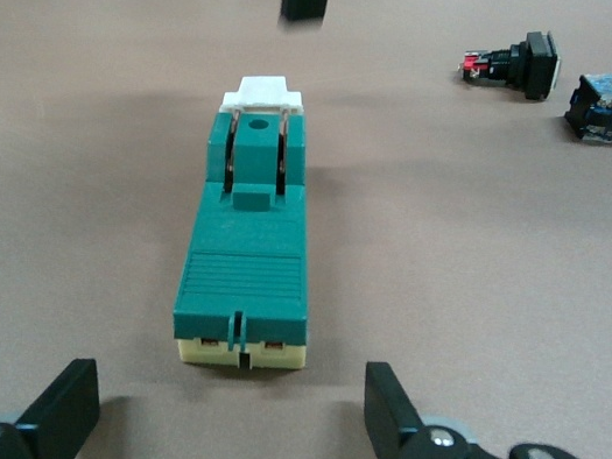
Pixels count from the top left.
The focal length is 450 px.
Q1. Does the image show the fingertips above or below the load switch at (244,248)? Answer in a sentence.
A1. The fingertips appear below the load switch at (244,248) in the image.

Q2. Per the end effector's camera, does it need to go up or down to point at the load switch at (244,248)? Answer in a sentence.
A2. In the camera picture, the vertical way to aim at the load switch at (244,248) is up.

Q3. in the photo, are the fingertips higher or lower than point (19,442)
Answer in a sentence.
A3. In the photo, the fingertips appear higher than point (19,442).

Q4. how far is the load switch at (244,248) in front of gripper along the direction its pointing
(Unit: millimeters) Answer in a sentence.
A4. Only counting the approach direction, the load switch at (244,248) is forward of the fingertip plane by 5 millimeters.

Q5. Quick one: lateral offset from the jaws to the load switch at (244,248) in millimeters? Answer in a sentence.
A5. The lateral move that lines the hand up with the load switch at (244,248) is 4 millimeters to the right.

